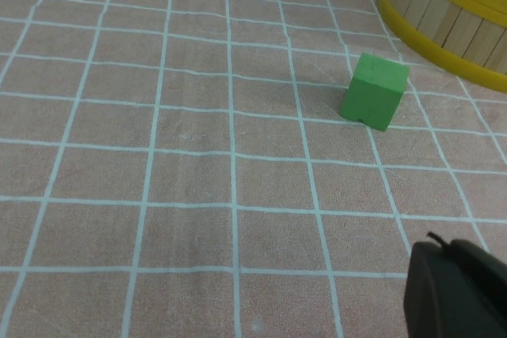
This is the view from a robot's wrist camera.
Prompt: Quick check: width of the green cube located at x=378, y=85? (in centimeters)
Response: Around 3.4 centimeters across.

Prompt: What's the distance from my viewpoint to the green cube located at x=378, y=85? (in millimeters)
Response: Roughly 301 millimeters.

